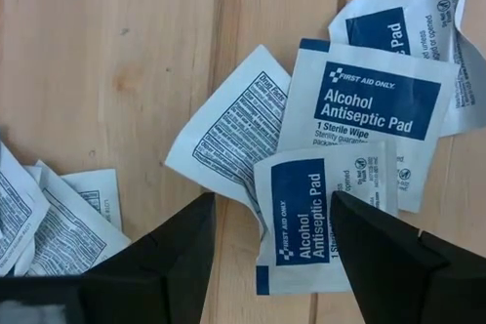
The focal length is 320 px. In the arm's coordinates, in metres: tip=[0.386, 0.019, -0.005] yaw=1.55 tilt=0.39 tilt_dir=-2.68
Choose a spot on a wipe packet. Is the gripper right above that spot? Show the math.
Wipe packet: pixel (302, 175)
Spot straight below the gripper: (281, 210)
Gap right in the image ≈ 0.008 m
Gap up in the image ≈ 0.012 m
Image right, in the arm's axes = (cos(yaw), sin(yaw)) = (cos(1.55), sin(1.55)) = (0.021, 1.000)
Image up, in the arm's axes = (-sin(yaw), cos(yaw)) = (-1.000, 0.021)
Move = gap right × image right + gap up × image up = 0.008 × (0.021, 1.000) + 0.012 × (-1.000, 0.021) = (-0.012, 0.008) m
Goal = tip + move = (0.386, 0.019) + (-0.012, 0.008) = (0.374, 0.027) m
Length of the move = √((-0.012)² + 0.008²) = 0.014 m
Lined up (within 0.02 m)? 0.014 < 0.02, so yes
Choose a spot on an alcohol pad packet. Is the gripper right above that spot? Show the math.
Alcohol pad packet: pixel (371, 94)
Spot straight below the gripper: (281, 210)
Gap right in the image ≈ 0.029 m
Gap up in the image ≈ 0.039 m
Image right, in the arm's axes = (cos(yaw), sin(yaw)) = (cos(1.55), sin(1.55)) = (0.021, 1.000)
Image up, in the arm's axes = (-sin(yaw), cos(yaw)) = (-1.000, 0.021)
Move = gap right × image right + gap up × image up = 0.029 × (0.021, 1.000) + 0.039 × (-1.000, 0.021) = (-0.038, 0.030) m
Goal = tip + move = (0.386, 0.019) + (-0.038, 0.030) = (0.348, 0.049) m
Length of the move = √((-0.038)² + 0.030²) = 0.048 m
Lined up (within 0.02 m)? 0.048 ≥ 0.02, so no
